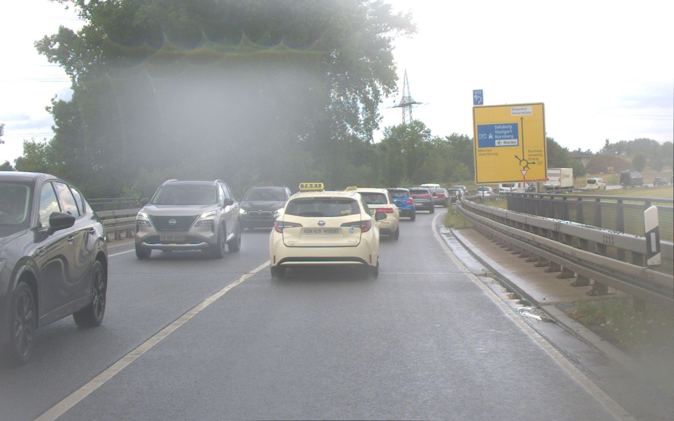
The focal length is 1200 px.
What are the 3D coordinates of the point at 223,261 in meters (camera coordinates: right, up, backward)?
(-2.25, -1.11, -24.35)

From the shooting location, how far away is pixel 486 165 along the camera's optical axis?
68973 mm

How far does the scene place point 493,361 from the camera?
34.2 feet

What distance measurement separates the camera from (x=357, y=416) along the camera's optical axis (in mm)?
8049

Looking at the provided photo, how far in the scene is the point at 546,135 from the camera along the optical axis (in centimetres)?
6836

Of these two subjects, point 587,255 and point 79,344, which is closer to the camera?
point 79,344

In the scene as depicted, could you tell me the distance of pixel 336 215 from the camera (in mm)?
18598

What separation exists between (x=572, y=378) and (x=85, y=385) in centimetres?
384

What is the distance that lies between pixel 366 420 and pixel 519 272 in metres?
12.1

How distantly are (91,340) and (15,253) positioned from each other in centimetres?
166

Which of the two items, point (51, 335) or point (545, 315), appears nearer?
point (51, 335)

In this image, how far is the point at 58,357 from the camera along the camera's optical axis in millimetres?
10860

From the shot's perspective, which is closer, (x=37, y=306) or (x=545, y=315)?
(x=37, y=306)

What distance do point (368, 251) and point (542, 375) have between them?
29.1ft

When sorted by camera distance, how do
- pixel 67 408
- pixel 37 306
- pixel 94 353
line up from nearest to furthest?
1. pixel 67 408
2. pixel 37 306
3. pixel 94 353

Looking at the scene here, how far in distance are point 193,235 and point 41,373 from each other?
15881 millimetres

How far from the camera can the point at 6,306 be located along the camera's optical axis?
10.4 metres

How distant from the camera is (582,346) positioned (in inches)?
455

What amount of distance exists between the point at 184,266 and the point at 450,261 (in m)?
5.38

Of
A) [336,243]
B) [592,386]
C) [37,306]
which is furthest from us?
[336,243]

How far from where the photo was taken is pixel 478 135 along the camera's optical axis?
6893 centimetres

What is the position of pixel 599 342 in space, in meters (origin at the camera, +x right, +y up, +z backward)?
(2.52, -1.29, -11.47)

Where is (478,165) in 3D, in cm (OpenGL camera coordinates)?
(826, 231, -6903)
